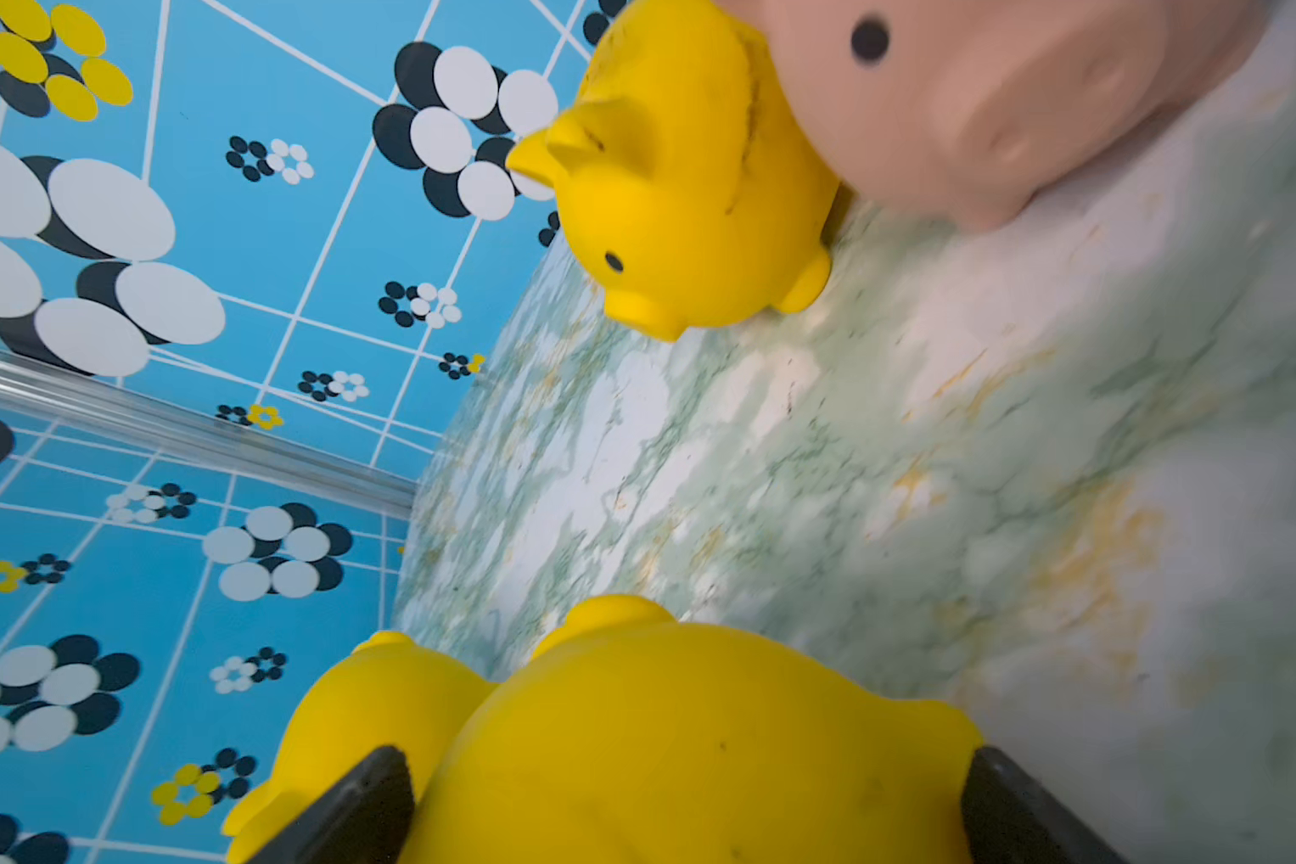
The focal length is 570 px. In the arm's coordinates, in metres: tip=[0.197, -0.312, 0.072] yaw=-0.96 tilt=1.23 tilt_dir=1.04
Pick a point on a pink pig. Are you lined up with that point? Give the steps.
Pink pig: at (962, 87)
Where the gripper would land if it went straight down: (675, 779)
Error right in the picture ≈ 0.073 m
Error up in the picture ≈ 0.111 m
Picture right, in the arm's axes = (cos(yaw), sin(yaw)) = (cos(-0.96), sin(-0.96)) = (0.574, -0.819)
Picture up, in the arm's axes = (-sin(yaw), cos(yaw)) = (0.819, 0.574)
Move = error right * picture right + error up * picture up = 0.073 * (0.574, -0.819) + 0.111 * (0.819, 0.574) = (0.133, 0.004) m
Target = tip + move = (0.197, -0.312) + (0.133, 0.004) = (0.330, -0.308) m
Length of the move = sqrt(0.133^2 + 0.004^2) = 0.133 m
Lined up (within 0.02 m)? 0.133 >= 0.02, so no
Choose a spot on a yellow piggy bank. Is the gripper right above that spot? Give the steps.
Yellow piggy bank: at (679, 165)
Where the gripper would land if it went straight down: (675, 779)
Error right in the picture ≈ 0.005 m
Error up in the picture ≈ 0.155 m
Picture right, in the arm's axes = (cos(yaw), sin(yaw)) = (cos(-0.96), sin(-0.96)) = (0.574, -0.819)
Picture up, in the arm's axes = (-sin(yaw), cos(yaw)) = (0.819, 0.574)
Move = error right * picture right + error up * picture up = 0.005 * (0.574, -0.819) + 0.155 * (0.819, 0.574) = (0.130, 0.085) m
Target = tip + move = (0.197, -0.312) + (0.130, 0.085) = (0.327, -0.227) m
Length of the move = sqrt(0.130^2 + 0.085^2) = 0.155 m
Lined up (within 0.02 m)? 0.155 >= 0.02, so no
